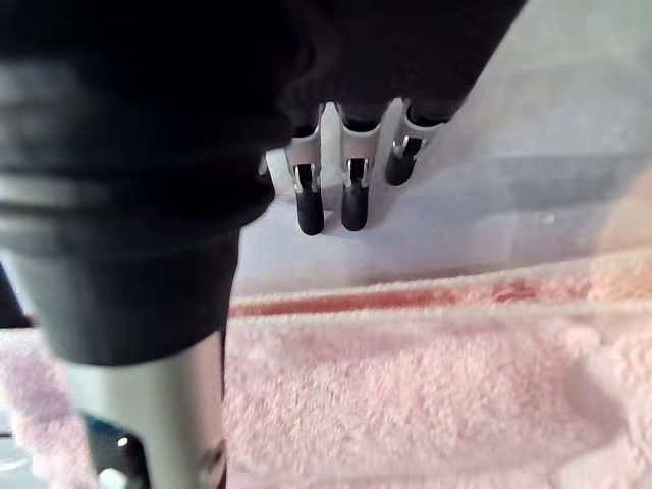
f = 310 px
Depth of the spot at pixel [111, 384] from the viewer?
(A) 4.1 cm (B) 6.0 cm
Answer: B
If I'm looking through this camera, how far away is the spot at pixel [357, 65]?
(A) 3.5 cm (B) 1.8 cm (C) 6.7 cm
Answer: C
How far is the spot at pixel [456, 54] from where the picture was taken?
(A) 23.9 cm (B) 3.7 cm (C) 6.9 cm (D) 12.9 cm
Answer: C
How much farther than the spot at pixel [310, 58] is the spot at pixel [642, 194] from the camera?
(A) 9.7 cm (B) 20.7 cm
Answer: A
